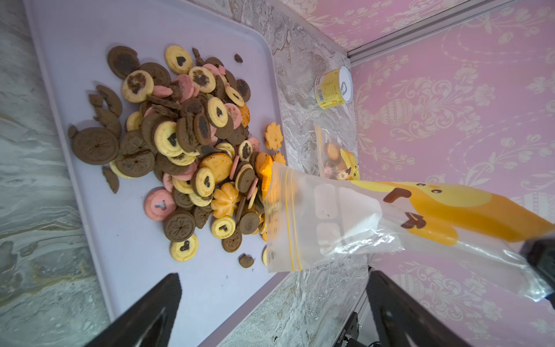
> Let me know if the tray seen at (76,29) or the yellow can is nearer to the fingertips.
The tray
